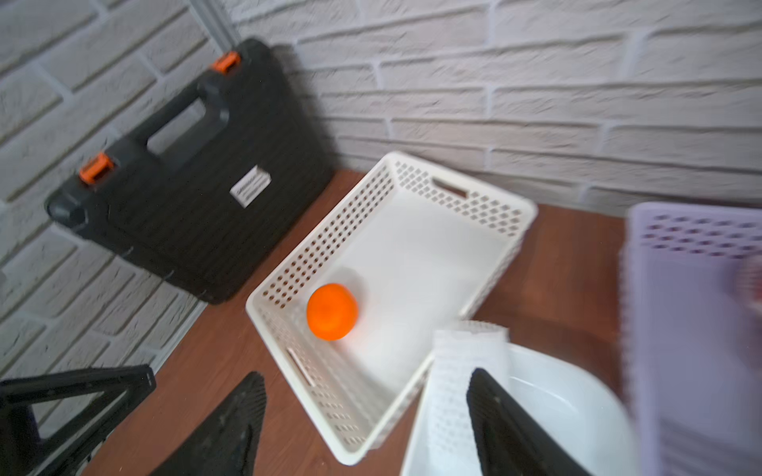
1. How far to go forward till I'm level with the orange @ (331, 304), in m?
0.229 metres
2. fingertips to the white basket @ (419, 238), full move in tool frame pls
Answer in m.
Right: 0.082 metres, down: 0.118 metres, forward: 0.333 metres
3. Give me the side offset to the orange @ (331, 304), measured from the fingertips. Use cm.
Left: 5.3 centimetres
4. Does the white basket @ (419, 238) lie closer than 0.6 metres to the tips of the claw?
Yes
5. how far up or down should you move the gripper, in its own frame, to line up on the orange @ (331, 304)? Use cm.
Down: 16.1 centimetres
